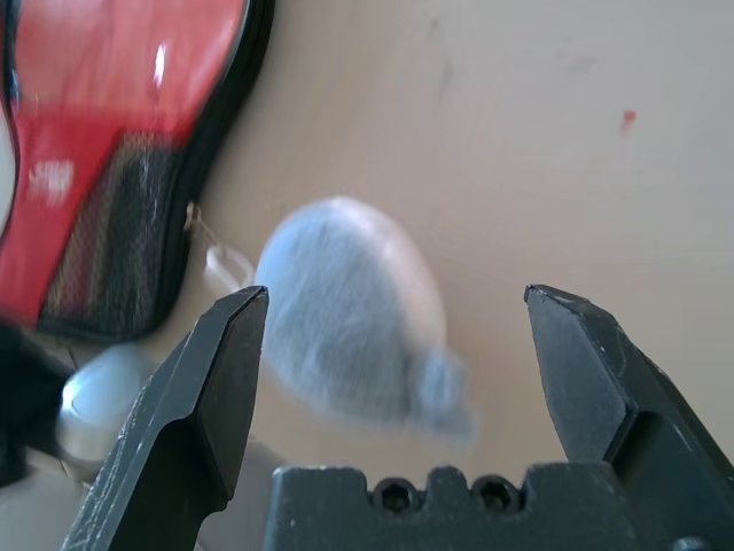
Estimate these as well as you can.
Query: From this vantage point, how far off is the point at [496, 503] in inches?
Result: 2.5 in
Query: the depth at the point at [221, 388] in inches?
Result: 3.5 in
Query: I need the actual distance from the point at [221, 388] to the point at [126, 441], not the on-screen one. Give it in inches.
Result: 0.8 in
Query: Which of the point at [669, 420] and the point at [422, 463] is the camera farther from?
Result: The point at [422, 463]
